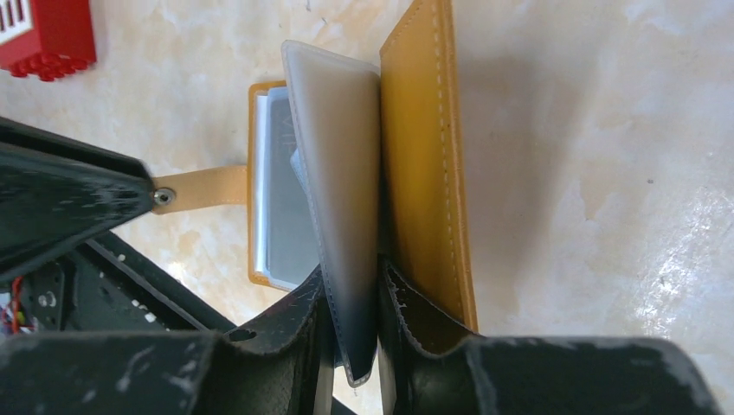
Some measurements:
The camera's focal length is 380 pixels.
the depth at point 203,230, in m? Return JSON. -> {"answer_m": 0.225}
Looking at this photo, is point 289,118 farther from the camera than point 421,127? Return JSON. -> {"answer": true}
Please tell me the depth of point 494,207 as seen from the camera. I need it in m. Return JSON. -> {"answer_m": 0.143}
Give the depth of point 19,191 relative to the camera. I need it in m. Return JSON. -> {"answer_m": 0.109}
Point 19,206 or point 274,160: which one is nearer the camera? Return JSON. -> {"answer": "point 19,206"}
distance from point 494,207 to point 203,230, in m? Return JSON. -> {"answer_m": 0.169}
